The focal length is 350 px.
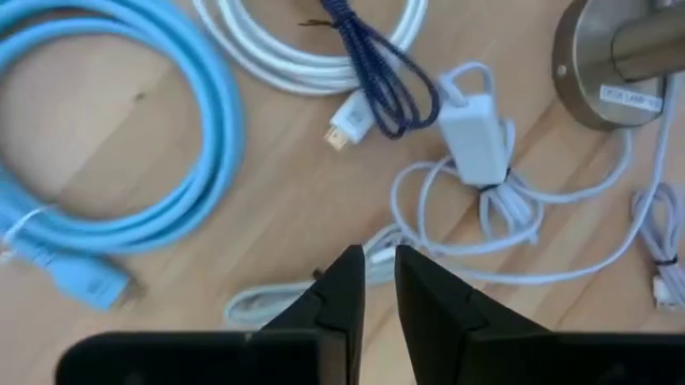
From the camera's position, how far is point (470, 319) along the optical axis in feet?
0.205

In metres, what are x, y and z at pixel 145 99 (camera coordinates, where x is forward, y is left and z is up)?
(0.175, 0.102, 0.049)

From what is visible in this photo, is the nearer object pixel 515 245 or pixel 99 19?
pixel 99 19

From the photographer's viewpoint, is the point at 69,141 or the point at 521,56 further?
the point at 521,56

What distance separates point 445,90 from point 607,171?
0.166m

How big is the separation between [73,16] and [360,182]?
0.165m

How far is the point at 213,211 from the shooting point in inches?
7.42

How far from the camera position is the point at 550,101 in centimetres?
23.3

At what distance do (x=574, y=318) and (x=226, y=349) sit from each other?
29.6cm

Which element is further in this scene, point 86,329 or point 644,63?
point 644,63

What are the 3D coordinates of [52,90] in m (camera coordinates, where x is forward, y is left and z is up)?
(0.166, 0.142, 0.051)

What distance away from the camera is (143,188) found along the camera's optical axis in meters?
0.179

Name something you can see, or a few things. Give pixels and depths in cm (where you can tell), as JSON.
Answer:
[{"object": "light blue coil", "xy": [118, 139], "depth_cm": 17.4}, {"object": "white adapter", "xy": [470, 122], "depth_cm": 16.7}, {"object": "thin white cable", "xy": [280, 305]}, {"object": "navy cord", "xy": [387, 78]}]

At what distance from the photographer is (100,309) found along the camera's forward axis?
0.180m

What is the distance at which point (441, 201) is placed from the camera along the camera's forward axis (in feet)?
0.724

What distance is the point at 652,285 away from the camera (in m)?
0.269

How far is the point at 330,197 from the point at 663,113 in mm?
234

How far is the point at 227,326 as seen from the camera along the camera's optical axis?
0.197m
